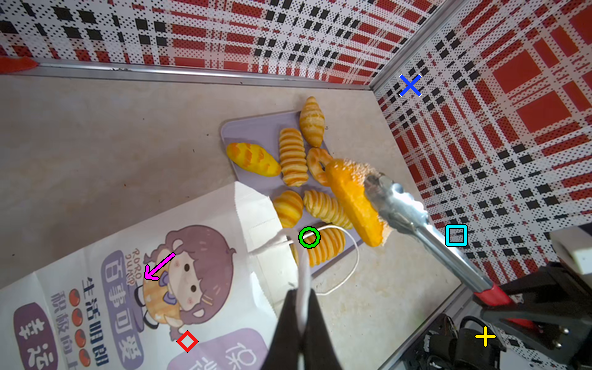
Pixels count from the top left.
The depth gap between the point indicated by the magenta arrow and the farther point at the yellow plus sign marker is 25.5 cm.
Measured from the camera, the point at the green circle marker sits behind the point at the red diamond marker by 27.8 cm.
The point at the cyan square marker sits 71.9 cm from the camera.
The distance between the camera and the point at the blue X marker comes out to 75.7 cm.
